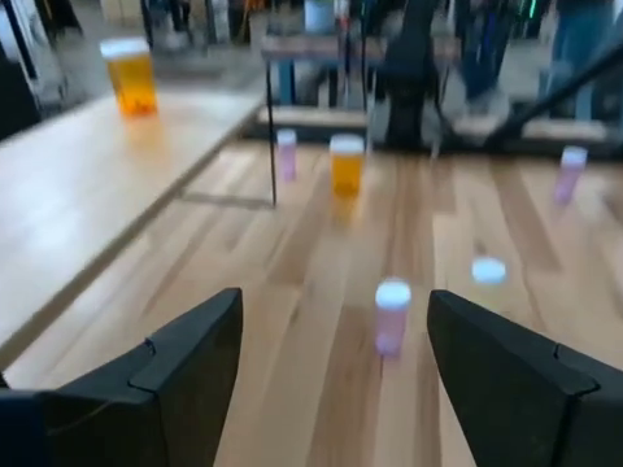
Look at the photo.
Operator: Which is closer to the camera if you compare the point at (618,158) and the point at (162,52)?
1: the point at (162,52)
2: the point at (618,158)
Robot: 2: the point at (618,158)
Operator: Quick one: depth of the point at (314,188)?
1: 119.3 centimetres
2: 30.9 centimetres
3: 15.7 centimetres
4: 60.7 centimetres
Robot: 4: 60.7 centimetres
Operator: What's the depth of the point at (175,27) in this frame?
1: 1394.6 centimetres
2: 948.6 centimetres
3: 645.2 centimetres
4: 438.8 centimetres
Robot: 4: 438.8 centimetres
